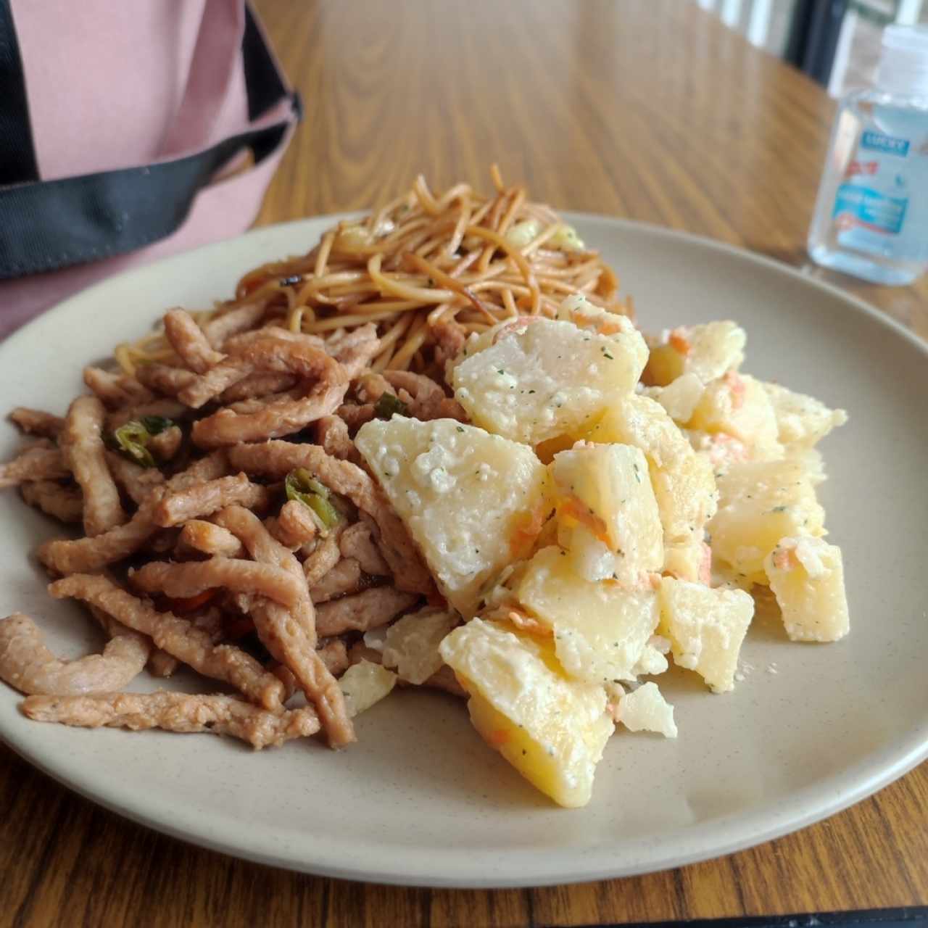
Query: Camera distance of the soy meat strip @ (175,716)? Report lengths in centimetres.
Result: 32.9
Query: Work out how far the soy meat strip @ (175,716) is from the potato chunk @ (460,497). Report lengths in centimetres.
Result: 8.3
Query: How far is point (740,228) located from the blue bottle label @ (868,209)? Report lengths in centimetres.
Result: 8.5
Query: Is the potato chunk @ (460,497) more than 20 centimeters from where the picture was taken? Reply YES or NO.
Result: YES
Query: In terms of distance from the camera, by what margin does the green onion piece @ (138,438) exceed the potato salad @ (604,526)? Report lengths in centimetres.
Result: 7.5
